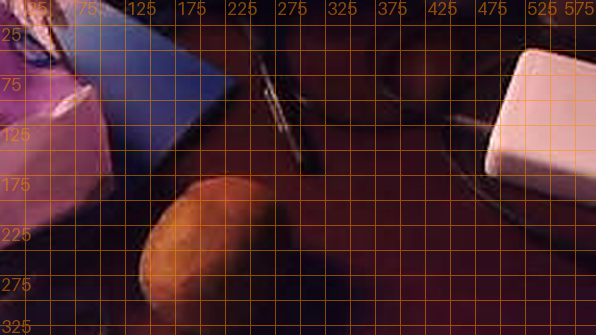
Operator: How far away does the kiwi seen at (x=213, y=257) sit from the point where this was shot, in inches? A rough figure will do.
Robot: 18
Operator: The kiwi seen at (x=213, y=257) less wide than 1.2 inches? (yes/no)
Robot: no
